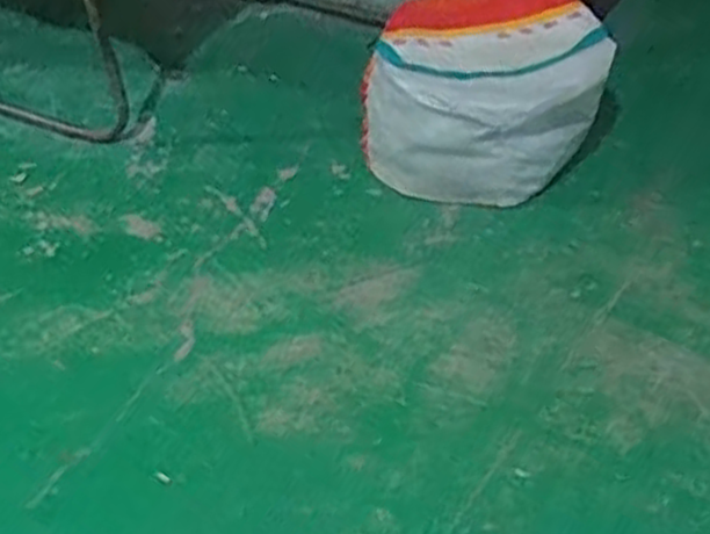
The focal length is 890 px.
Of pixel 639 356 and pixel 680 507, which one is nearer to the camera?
pixel 680 507

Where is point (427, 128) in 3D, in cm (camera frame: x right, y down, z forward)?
(9.8, -18.6, 121.9)

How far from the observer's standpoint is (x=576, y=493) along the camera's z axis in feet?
3.113

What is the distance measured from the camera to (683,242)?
1203 millimetres

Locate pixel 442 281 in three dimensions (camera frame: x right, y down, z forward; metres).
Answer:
(0.116, 0.020, 1.181)

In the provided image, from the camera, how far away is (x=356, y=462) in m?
0.976

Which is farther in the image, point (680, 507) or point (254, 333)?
point (254, 333)

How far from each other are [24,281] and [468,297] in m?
0.600

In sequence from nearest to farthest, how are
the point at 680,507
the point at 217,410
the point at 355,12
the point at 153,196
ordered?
1. the point at 680,507
2. the point at 217,410
3. the point at 153,196
4. the point at 355,12

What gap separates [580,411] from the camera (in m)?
1.022

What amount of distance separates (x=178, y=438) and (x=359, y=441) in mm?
203

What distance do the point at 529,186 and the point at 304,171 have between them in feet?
1.112

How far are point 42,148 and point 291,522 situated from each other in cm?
75.4

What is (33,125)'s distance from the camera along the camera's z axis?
1.407 m

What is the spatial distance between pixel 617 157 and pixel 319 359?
0.742m

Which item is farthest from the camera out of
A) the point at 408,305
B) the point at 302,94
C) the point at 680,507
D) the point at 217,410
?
the point at 302,94

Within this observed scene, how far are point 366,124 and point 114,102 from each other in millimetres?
397

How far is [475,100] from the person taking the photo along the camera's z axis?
118.9 cm

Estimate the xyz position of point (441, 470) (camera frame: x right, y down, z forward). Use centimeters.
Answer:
(9.5, 22.3, 96.8)

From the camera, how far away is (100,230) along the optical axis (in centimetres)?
129.1

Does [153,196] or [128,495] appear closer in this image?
[128,495]

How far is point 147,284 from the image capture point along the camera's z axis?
119.3 cm

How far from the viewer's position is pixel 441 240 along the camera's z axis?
1232 mm
